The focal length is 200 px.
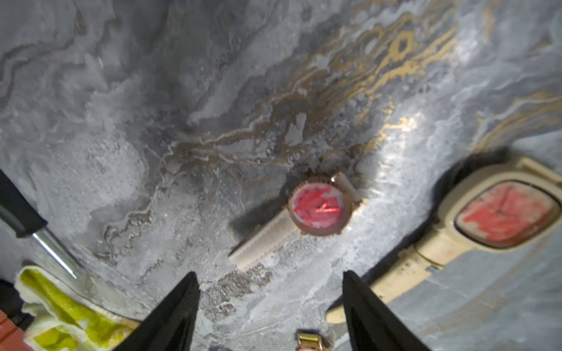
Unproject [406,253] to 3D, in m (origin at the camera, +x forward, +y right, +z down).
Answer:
(0.108, 0.074, 0.042)

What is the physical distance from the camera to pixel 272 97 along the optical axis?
0.309 ft

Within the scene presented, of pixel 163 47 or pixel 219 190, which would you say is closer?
pixel 163 47

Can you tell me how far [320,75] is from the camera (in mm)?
85

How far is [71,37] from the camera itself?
0.348ft

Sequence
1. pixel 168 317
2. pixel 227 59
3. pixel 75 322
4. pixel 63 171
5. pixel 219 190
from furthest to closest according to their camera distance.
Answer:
pixel 75 322, pixel 63 171, pixel 219 190, pixel 227 59, pixel 168 317

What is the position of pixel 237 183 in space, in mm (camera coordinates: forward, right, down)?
(122, -22, 7)

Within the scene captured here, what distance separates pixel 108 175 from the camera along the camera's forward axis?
0.149 meters

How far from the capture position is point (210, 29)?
88 millimetres

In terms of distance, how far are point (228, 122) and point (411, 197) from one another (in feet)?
0.329

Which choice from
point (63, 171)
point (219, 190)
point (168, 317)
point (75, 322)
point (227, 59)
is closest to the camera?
point (168, 317)

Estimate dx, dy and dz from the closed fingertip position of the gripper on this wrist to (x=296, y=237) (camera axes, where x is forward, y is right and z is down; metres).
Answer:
(0.034, 0.016, -0.010)

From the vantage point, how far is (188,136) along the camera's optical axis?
0.379 ft

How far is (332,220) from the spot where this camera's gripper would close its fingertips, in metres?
0.041

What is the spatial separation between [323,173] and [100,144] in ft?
0.496

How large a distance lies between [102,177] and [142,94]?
84 mm

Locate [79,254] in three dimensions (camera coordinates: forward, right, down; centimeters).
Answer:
(22.2, -21.8, 8.8)

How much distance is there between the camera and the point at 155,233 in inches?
6.58

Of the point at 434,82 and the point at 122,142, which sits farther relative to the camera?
the point at 122,142

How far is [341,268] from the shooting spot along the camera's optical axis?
0.132 metres

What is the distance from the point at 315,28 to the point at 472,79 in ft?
0.202

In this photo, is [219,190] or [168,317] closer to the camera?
[168,317]

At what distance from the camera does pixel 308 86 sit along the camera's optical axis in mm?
88

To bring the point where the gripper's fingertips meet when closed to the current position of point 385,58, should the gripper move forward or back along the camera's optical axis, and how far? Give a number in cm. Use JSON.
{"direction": "back", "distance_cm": 1.8}

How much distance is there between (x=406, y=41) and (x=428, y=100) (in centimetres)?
2.3

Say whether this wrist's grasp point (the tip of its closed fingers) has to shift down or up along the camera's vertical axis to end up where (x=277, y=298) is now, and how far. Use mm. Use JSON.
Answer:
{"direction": "down", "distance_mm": 49}

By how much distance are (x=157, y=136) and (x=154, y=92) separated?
0.025 metres
